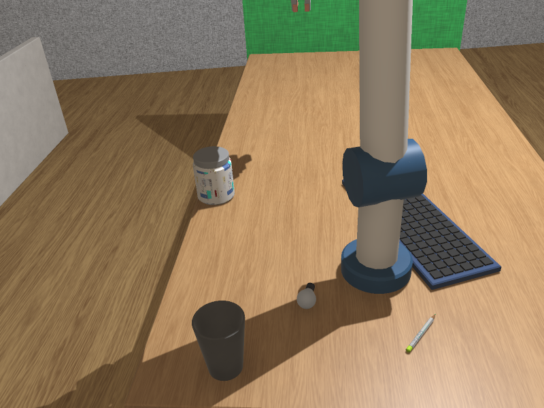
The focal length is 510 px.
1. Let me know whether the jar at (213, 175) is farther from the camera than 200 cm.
no
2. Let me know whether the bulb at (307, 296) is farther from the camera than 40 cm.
yes
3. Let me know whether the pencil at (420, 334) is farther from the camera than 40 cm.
yes
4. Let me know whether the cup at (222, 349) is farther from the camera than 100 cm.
no
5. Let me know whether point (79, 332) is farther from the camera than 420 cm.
no
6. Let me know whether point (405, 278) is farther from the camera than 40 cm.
yes
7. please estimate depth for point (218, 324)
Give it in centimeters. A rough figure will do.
72 cm
